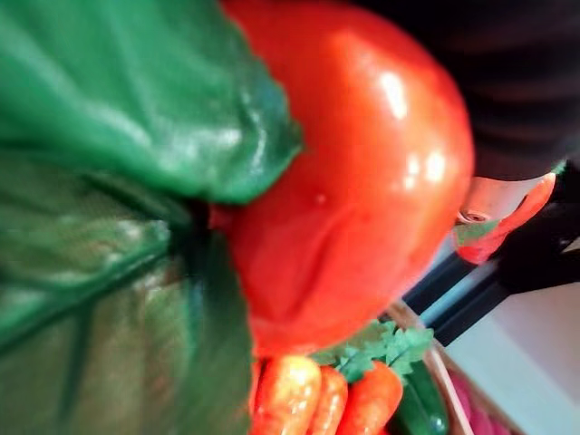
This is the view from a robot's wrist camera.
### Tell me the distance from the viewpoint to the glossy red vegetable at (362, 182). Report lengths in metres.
0.058 m

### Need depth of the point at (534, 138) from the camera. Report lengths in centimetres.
7.9 cm

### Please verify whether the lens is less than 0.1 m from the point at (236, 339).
yes

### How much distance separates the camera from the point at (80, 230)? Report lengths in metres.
0.048 m

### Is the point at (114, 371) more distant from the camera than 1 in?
yes

